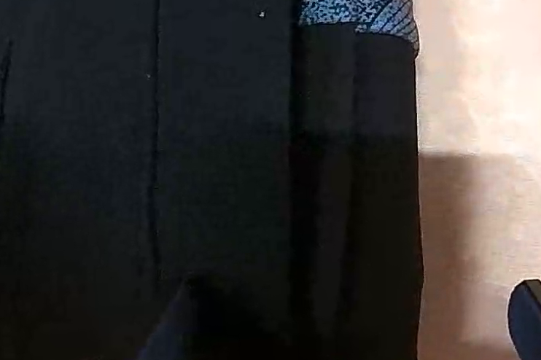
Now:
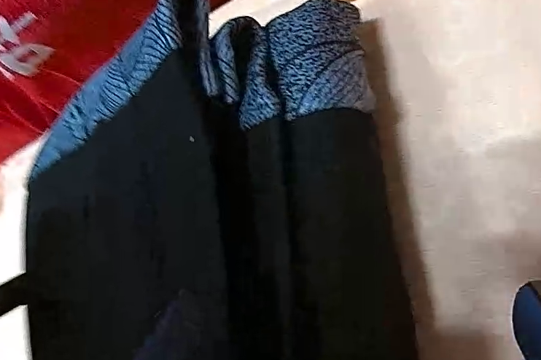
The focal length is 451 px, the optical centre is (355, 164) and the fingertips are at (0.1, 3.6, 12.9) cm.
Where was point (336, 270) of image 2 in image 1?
[391, 207]
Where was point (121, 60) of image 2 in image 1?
out of view
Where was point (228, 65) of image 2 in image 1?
out of view
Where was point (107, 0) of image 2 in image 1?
out of view
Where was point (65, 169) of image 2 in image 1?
out of view
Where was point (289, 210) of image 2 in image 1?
[351, 129]
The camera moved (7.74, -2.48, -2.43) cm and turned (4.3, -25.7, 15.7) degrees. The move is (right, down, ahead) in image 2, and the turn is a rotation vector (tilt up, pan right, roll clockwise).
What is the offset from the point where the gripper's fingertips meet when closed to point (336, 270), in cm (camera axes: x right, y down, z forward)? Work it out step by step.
In image 1: (391, 207)
Lens distortion: small
Corrected for the turn = (391, 207) rotated by (-4.3, 25.7, -15.7) degrees = (635, 207)
Shift in x = 635 - 336 = 299 px
Pixels from centre = 635 - 355 = 280 px
Depth = (focal length * move right - pixels from centre * move ahead) / shift = (451 * 7.74 - 280 * (-2.43)) / 299 = (3490.74 - (-680.4)) / 299 = 4171.14 / 299 = 14.0 cm
Right of the camera = (x - centre x) * depth / focal length = (336 - 355) * 14.0 / 451 = -0.6 cm
Down from the camera = (y - centre y) * depth / focal length = (270 - 164) * 14.0 / 451 = 3.3 cm
From the fingertips = (right, down, depth) - fingertips = (-0.6, 3.3, 14.0) - (0.1, 3.6, 12.9) = (-0.7, -0.3, 1.1) cm
Would closing now pinch that exact spot? maybe
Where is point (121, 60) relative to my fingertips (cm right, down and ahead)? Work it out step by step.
In image 1: out of view, so can't triangulate
Depth by eye: about 18.0 cm
Right of the camera: about -10.6 cm
Down from the camera: about -4.7 cm
From the fingertips = (right, down, depth) - fingertips = (-10.6, -4.7, 18.0) - (0.1, 3.6, 12.9) = (-10.7, -8.3, 5.1) cm
Would closing now pinch that exact spot? no
